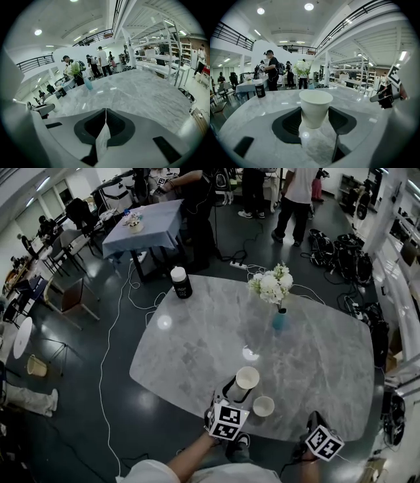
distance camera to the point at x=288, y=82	258.1 cm
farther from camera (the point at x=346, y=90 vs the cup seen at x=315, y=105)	The point at x=346, y=90
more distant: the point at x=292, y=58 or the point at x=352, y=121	The point at x=292, y=58
